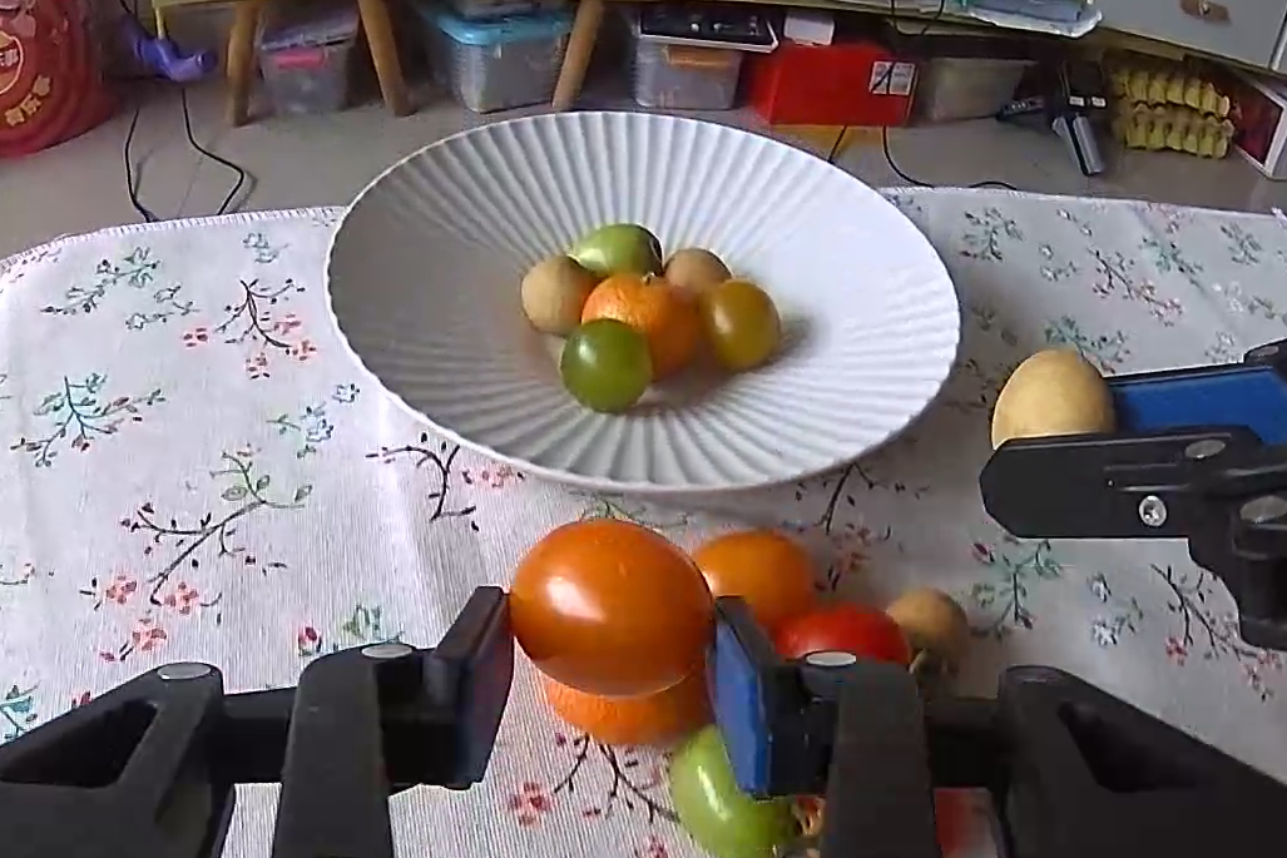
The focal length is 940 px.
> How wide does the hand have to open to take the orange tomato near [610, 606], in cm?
3.3
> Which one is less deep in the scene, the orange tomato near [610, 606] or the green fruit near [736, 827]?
orange tomato
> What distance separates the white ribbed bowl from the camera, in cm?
32.2
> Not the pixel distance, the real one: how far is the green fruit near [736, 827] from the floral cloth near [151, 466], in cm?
20.5
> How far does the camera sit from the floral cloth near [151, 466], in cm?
27.0
